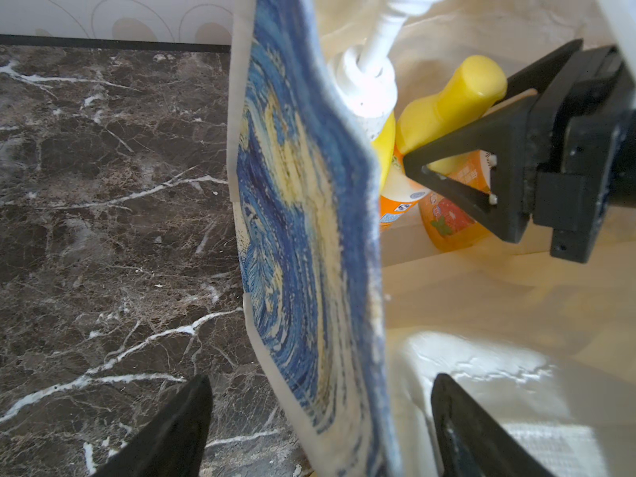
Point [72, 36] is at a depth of 38.1cm.
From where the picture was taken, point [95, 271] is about 28.7cm away.
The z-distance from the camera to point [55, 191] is 30.2cm.
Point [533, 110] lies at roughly 11.0cm from the camera.
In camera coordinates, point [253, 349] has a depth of 29.8cm.
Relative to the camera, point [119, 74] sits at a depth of 36.0cm.
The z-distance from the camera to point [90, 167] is 31.7cm.
